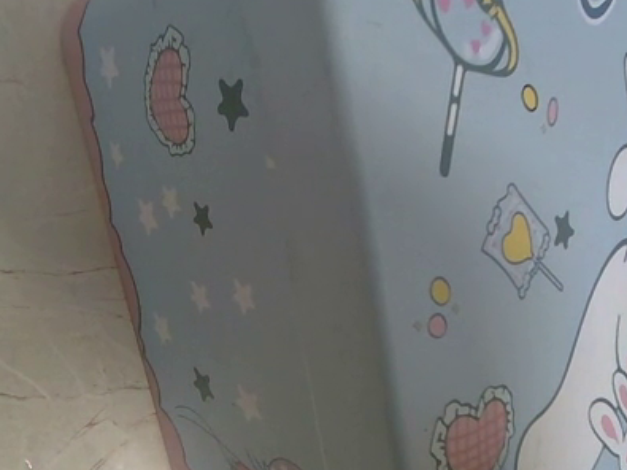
Query: Compute the norm of the vector from the surface at (207, 154) to the surface at (596, 392). (in mm)
Result: 77 millimeters.
Query: Find the distance between the surface at (596, 392) and the camera. (in mm)
Result: 108 millimeters.
Query: Quick one: depth of the surface at (207, 154) in mm?
Result: 86 millimeters.
Query: So is the surface at (10, 170) further from the camera than 300 millimeters, would you say? True or false?
Result: False.
